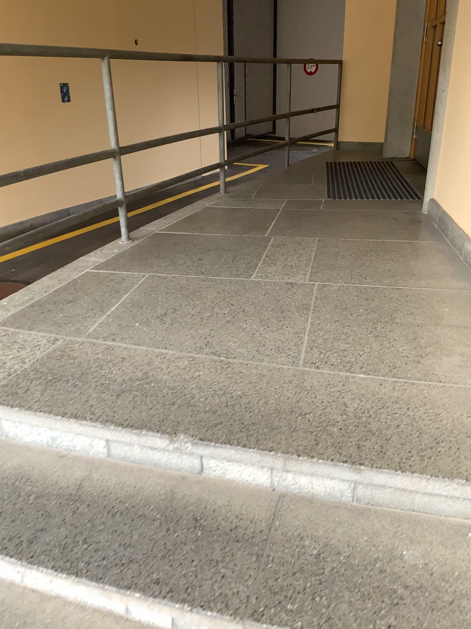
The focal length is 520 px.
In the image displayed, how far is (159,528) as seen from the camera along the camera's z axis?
121 cm

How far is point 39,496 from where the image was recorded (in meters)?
1.31

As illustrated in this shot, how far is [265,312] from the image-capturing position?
1968 mm

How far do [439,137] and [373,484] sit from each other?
2485 millimetres

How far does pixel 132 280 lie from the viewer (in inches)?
90.7

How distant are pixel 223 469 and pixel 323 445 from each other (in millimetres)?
272

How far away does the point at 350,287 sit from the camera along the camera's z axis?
2174 millimetres

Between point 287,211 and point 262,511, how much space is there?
2418mm

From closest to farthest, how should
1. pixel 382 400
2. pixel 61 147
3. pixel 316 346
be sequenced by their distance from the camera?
pixel 382 400 → pixel 316 346 → pixel 61 147

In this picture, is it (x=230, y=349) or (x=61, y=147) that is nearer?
(x=230, y=349)

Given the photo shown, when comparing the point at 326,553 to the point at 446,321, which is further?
the point at 446,321

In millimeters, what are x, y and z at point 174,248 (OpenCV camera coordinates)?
(-315, -309, 2721)

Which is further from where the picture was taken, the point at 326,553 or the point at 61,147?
the point at 61,147

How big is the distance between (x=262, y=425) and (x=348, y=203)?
8.34ft

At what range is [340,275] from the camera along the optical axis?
91.0 inches

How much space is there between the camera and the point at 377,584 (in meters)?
1.07

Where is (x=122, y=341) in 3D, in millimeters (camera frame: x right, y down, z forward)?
(-381, 115, 1778)

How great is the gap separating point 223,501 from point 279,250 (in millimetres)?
1583

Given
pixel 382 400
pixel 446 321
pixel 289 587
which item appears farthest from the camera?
pixel 446 321

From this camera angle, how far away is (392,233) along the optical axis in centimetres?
290

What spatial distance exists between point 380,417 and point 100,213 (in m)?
1.80

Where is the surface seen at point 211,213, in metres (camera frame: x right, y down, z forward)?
(-0.15, -0.60, 3.33)

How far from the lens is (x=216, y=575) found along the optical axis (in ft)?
3.59
